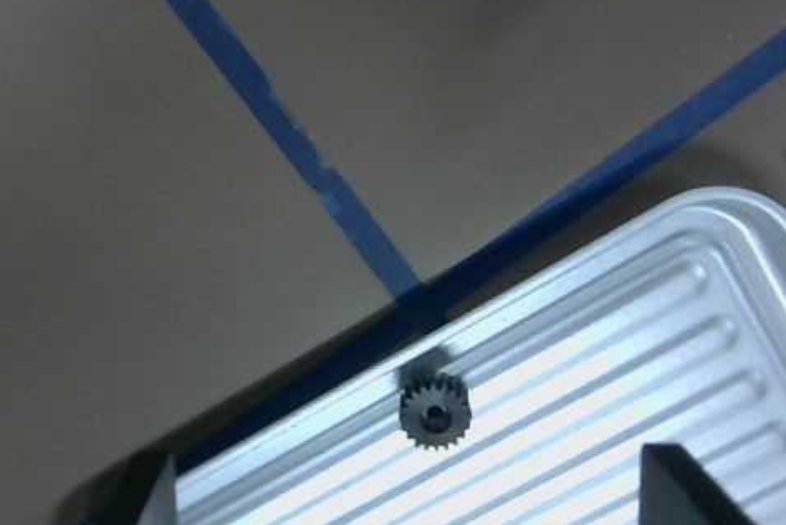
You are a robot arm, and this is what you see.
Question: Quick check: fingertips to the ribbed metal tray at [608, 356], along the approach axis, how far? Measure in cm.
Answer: ~8.3 cm

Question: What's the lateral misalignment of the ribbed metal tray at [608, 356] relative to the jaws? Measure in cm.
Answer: right 7.0 cm

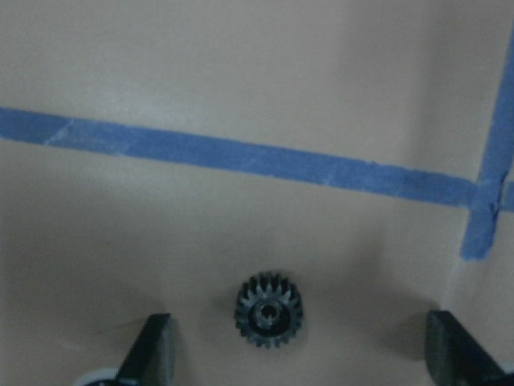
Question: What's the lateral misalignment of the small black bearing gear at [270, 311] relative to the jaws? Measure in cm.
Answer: left 1.0 cm

